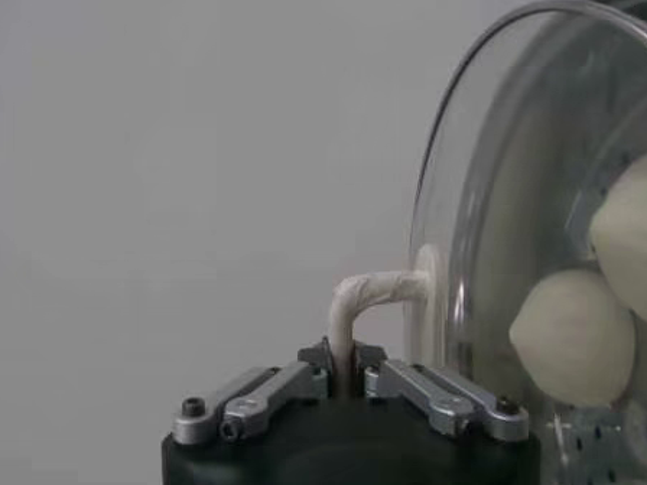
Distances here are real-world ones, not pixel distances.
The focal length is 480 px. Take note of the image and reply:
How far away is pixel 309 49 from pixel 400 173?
0.159 meters

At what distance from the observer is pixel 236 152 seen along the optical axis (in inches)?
19.23

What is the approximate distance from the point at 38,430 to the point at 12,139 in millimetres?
305

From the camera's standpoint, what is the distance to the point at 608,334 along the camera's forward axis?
23.7 centimetres

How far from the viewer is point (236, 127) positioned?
0.487 m

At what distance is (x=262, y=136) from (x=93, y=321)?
0.260 metres

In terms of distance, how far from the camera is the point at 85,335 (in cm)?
48.7

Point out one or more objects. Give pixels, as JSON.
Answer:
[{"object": "glass lid", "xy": [524, 191]}]

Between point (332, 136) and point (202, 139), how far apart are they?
0.134 metres

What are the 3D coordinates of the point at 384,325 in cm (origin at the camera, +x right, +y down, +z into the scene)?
(6.6, 8.9, 51.1)

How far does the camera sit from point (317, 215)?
496 mm

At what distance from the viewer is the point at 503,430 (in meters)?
0.150

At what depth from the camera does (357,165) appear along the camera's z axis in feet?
1.628

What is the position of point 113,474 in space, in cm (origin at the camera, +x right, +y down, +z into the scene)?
(-22.3, 24.5, 49.4)

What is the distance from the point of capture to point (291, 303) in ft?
1.633
